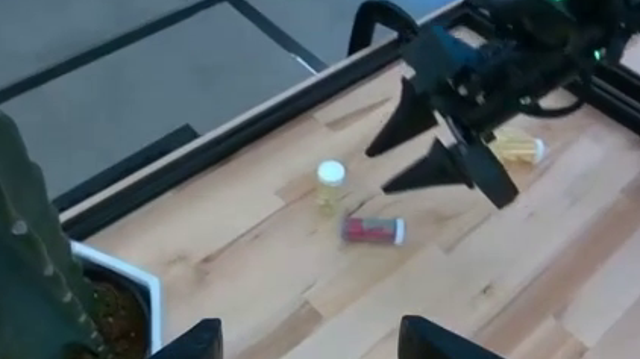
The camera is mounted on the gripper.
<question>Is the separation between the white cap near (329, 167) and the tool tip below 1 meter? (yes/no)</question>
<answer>Yes.</answer>
